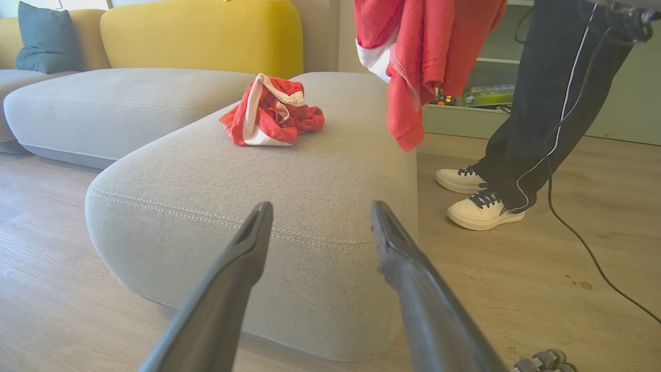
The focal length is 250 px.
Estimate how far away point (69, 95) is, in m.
0.89
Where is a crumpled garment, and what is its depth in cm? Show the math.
Pixel: (271, 111)
Edges: (234, 143), (303, 91)
Apparent span = √((303 − 234)² + (143 − 91)²) = 86 px
Real span ≈ 15.2 cm
Distance from the camera = focal length × real span / apparent span = 250 × 15.2 / 86 = 44.2 cm
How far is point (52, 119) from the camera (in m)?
0.92
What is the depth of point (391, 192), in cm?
38.1
